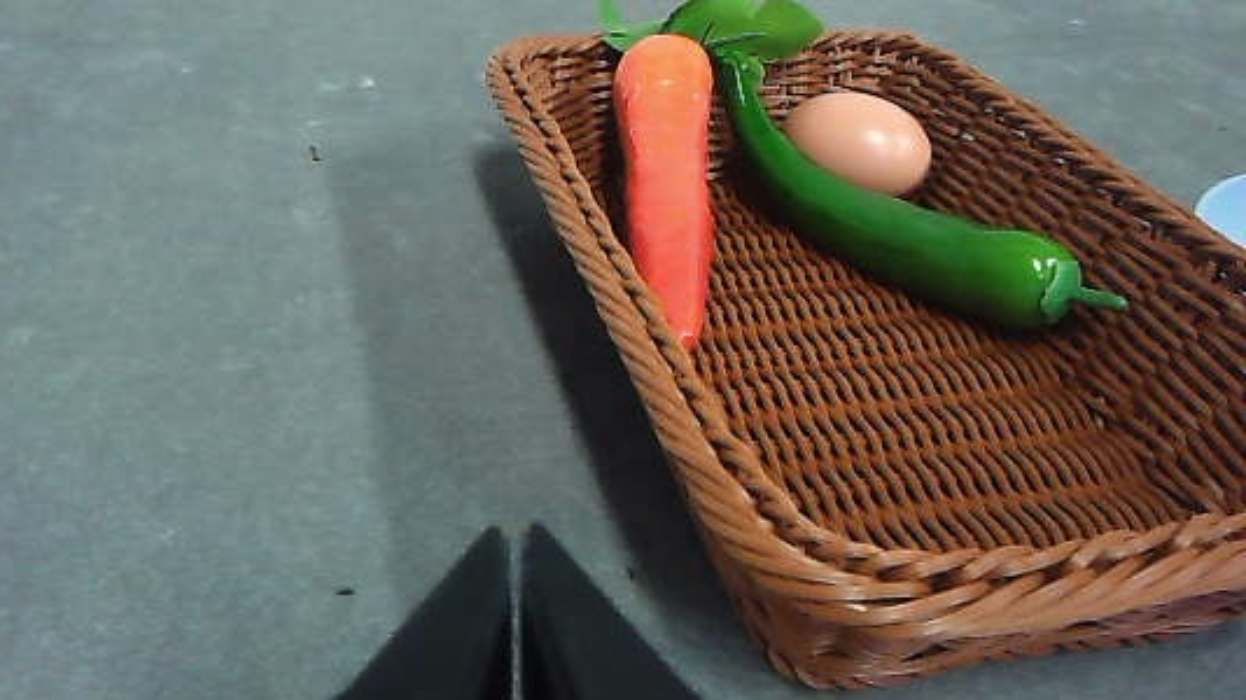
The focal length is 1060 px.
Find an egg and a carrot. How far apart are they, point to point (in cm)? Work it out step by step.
Egg: at (857, 141), depth ≈ 41.0 cm
Carrot: at (668, 183), depth ≈ 36.4 cm
Difference in the image plane ≈ 8.2 cm
Depth difference = 41.0 - 36.4 = 4.6 cm
Total distance = sqrt(difference in the image plane^2 + depth difference^2) = sqrt(8.2^2 + 4.6^2) = 9.4 cm
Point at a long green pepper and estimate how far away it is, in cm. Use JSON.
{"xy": [897, 234], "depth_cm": 37.0}
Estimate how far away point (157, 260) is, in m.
0.394
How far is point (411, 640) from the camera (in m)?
0.093
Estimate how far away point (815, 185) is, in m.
0.398
